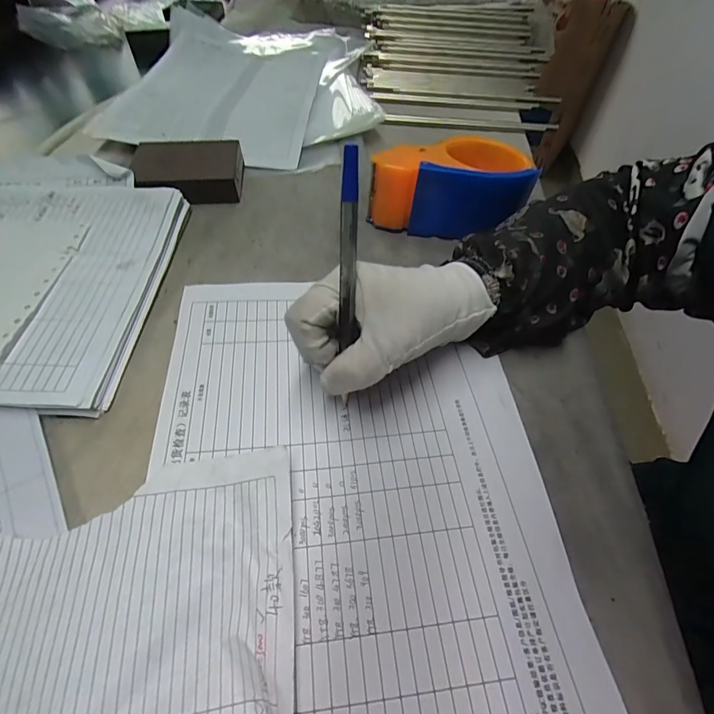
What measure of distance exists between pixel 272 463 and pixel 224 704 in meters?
0.096

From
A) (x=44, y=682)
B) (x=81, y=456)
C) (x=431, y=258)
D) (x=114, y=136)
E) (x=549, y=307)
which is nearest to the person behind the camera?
(x=44, y=682)

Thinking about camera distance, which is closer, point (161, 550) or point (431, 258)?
point (161, 550)

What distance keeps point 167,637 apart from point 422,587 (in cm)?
11.3

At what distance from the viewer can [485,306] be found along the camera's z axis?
23.5 cm

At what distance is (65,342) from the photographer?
246 millimetres

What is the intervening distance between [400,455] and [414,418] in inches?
1.01

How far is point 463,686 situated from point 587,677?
5.3 centimetres

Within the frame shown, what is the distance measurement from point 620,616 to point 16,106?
1152 mm

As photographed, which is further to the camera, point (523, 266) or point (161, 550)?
point (523, 266)

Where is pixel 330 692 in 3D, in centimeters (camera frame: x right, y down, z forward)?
(-1.1, 14.0, 16.3)

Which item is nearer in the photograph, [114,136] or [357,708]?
[357,708]

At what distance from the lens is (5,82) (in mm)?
725

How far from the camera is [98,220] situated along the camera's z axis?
1.042ft

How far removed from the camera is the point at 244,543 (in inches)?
7.30

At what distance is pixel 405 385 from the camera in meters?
0.252

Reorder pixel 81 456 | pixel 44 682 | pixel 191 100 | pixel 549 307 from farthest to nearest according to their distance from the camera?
pixel 191 100
pixel 549 307
pixel 81 456
pixel 44 682

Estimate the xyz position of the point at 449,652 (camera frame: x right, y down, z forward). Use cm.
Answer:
(4.1, 13.0, 17.2)

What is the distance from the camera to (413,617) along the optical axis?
0.179 metres

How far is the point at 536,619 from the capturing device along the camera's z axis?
17.9 cm

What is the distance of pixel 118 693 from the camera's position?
0.153m

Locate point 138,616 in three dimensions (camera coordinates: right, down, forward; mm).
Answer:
(-93, 110, 166)

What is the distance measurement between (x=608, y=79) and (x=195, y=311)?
2.568 meters
